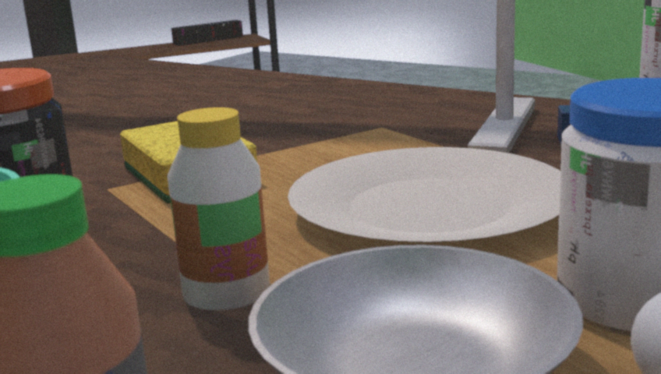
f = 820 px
Operator: Distance to the plate seen at column 429, row 194 exceeds distance to the bottle seen at column 217, row 213 by how much?
(A) 5.9 inches
(B) 9.8 inches
Robot: A
Operator: How far from the camera would you say the spot at pixel column 137, row 179 is?
(A) 37.9 inches
(B) 58.1 inches
(C) 24.8 inches
(D) 88.9 inches
Robot: C
Operator: Tell me the distance between the plate seen at column 429, row 194 and the bottle seen at column 217, row 213.
(A) 7.6 inches
(B) 10.8 inches
Robot: A
Operator: How far is the spot at pixel column 266, row 219 from where the picture was taken?
(A) 20.9 inches
(B) 59.3 inches
(C) 35.2 inches
Robot: A
Operator: What's the distance from my viewpoint to the spot at pixel column 470, row 334?
(A) 21.7 inches
(B) 6.4 inches
(C) 14.4 inches
(D) 9.6 inches
Robot: C
